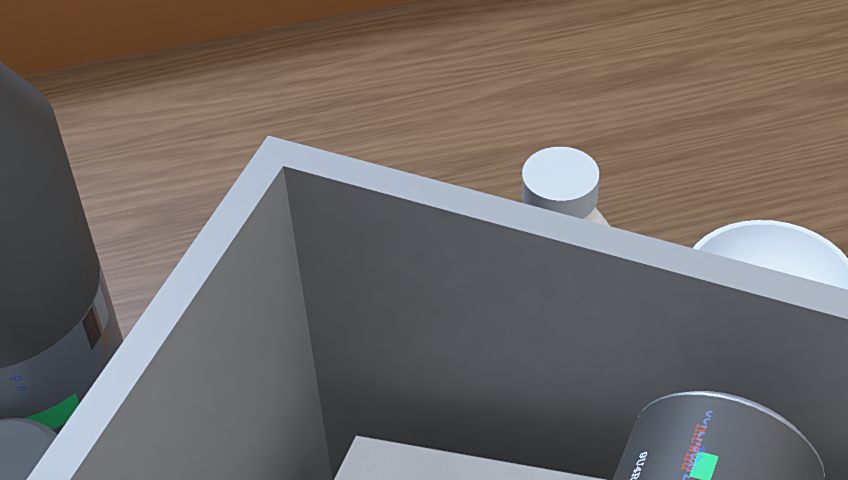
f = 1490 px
Tell me the distance from the camera to pixel x=610, y=42. Answer in a sentence.
=> I'd estimate 92.5 centimetres.
Need the closer of pixel x=325, y=74 and pixel x=604, y=281 to the camera. Answer in a sentence.
=> Pixel x=604, y=281 is closest.
How much distance lies between pixel x=325, y=74 and pixel x=610, y=42, point to point? Tell me briefly.
=> Roughly 17.8 centimetres in a straight line.
Give me the difference in range between pixel x=367, y=128 and pixel x=34, y=427, the first being farther. Answer in a sentence.
=> My estimate is 30.5 centimetres.
dist pixel x=604, y=281 to pixel x=367, y=128? Tell me briefly.
=> Best guess: 38.3 centimetres.
